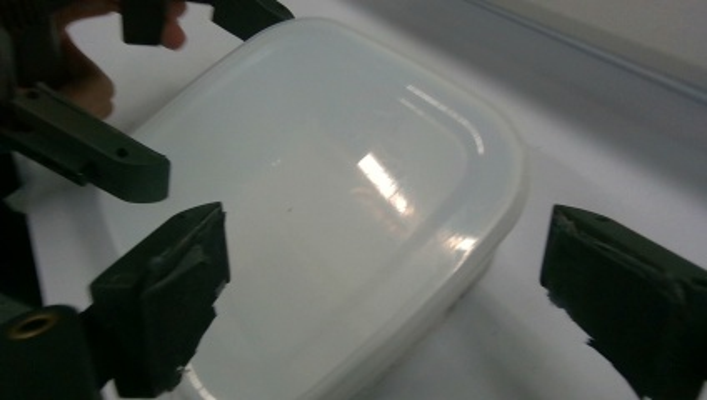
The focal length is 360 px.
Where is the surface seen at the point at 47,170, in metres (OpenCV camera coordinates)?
(-0.206, -0.019, 0.243)

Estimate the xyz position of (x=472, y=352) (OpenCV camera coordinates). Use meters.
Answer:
(0.044, 0.057, 0.134)

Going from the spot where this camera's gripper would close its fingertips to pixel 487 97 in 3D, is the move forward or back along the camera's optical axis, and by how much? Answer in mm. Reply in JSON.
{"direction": "forward", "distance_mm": 75}

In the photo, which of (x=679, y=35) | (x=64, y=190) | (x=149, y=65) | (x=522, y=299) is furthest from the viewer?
(x=149, y=65)

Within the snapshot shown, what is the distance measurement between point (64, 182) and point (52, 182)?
0.033 ft

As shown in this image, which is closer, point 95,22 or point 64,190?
point 64,190

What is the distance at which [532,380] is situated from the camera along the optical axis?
12.5 cm

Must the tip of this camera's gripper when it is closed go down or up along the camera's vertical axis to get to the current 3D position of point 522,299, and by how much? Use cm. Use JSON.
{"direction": "down", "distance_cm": 3.2}

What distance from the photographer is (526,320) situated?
134 mm

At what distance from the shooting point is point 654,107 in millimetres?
162

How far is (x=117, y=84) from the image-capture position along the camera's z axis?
0.897 feet

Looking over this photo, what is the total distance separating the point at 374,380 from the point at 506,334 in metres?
0.05

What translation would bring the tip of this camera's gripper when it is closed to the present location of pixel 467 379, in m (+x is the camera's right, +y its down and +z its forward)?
(0.033, 0.058, 0.018)

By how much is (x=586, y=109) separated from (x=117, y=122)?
28.6cm

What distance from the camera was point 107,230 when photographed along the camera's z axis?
0.675 feet

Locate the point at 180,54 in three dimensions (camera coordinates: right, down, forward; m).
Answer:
(-0.131, -0.111, 0.274)

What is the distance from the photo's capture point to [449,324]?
0.14 meters

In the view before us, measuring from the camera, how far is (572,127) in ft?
0.55

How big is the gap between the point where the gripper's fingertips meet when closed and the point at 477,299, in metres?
0.06

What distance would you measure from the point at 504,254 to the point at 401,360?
5.9 centimetres

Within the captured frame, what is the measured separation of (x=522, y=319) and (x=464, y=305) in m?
0.02

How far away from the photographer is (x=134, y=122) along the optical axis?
0.812ft

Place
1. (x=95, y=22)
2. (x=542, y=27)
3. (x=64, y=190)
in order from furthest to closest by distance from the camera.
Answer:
(x=95, y=22)
(x=64, y=190)
(x=542, y=27)

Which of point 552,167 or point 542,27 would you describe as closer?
point 552,167

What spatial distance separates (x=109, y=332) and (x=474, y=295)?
12.3 cm

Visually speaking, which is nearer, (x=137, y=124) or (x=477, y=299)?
(x=477, y=299)

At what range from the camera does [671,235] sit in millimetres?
136
